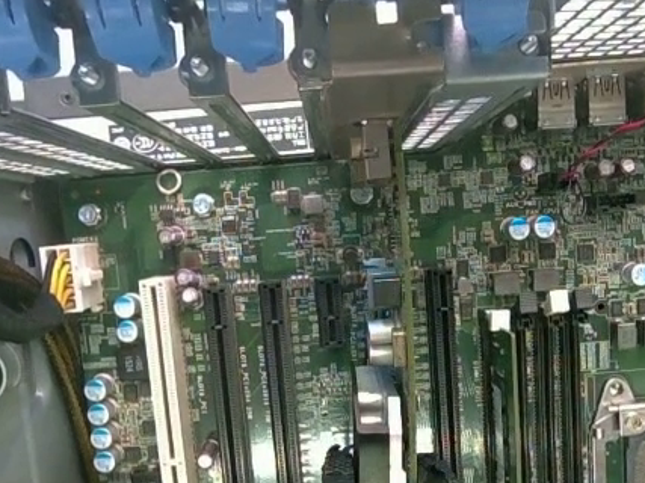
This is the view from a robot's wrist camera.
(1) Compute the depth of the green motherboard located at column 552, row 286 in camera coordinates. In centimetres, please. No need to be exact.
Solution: 22 centimetres, roughly.
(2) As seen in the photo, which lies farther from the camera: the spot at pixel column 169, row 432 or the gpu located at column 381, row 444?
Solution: The spot at pixel column 169, row 432, I'd say.
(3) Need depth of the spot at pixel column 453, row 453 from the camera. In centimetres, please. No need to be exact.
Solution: 22 centimetres from the camera.
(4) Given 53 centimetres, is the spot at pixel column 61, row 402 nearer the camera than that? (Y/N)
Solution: Y
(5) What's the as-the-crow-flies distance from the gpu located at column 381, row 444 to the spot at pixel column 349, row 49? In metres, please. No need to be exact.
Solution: Just about 0.08 metres.
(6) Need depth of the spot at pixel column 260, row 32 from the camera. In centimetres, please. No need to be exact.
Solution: Roughly 10 centimetres from the viewpoint.
